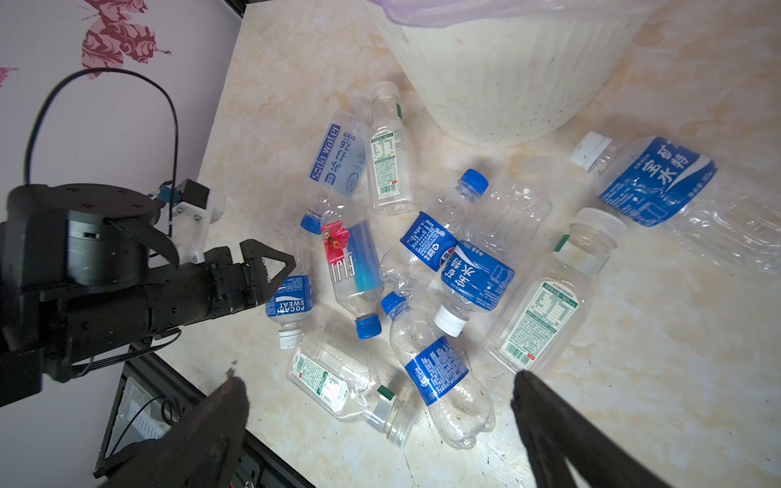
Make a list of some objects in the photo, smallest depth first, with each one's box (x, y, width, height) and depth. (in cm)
- white plastic bucket: [367, 2, 280, 144], 20.7 cm
- clear plastic bottle: [483, 208, 143, 170], 24.2 cm
- clear plastic bottle: [382, 292, 113, 157], 26.1 cm
- clear plastic bottle: [434, 181, 117, 156], 26.7 cm
- clear plastic bottle: [380, 169, 109, 128], 31.4 cm
- clear plastic bottle: [286, 329, 132, 119], 31.6 cm
- clear plastic bottle: [367, 81, 52, 135], 32.6 cm
- clear plastic bottle: [321, 203, 62, 136], 33.5 cm
- clear plastic bottle: [301, 111, 69, 124], 36.1 cm

